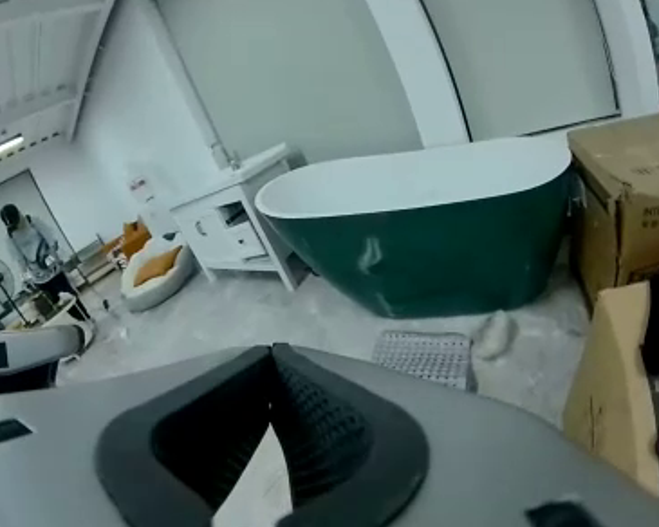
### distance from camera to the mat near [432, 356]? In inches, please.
38.5 in or so.

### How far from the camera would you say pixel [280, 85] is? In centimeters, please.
146.4 cm from the camera.

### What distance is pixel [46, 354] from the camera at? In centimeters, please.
Roughly 12.8 cm from the viewpoint.

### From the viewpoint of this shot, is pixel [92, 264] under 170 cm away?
No.

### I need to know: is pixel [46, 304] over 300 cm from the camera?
No.

